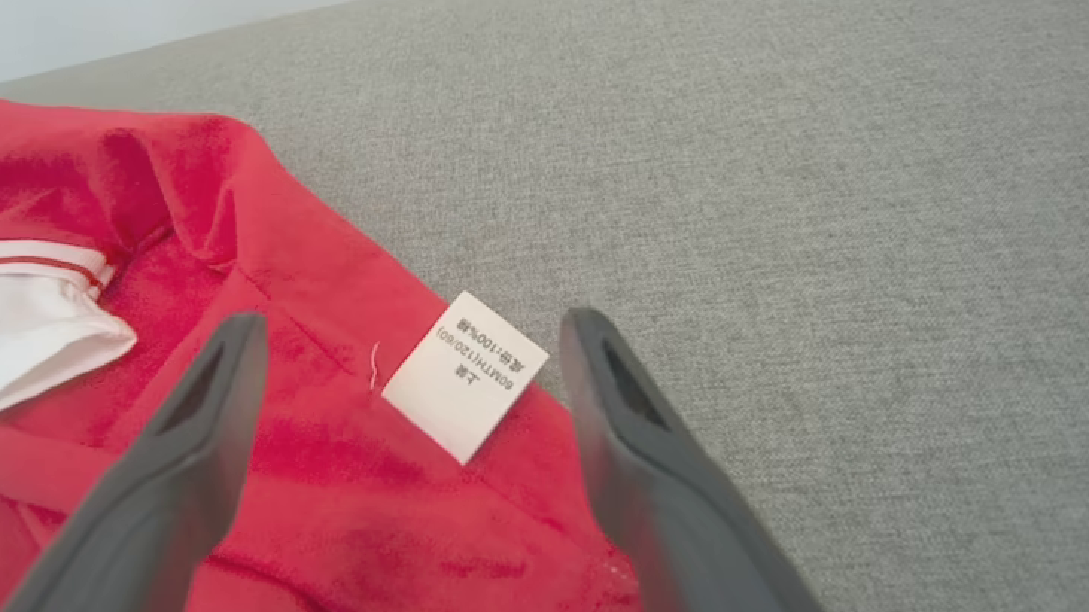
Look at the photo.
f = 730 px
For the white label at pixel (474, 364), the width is 2.6 centimeters.
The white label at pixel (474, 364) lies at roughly 17.1 centimeters from the camera.
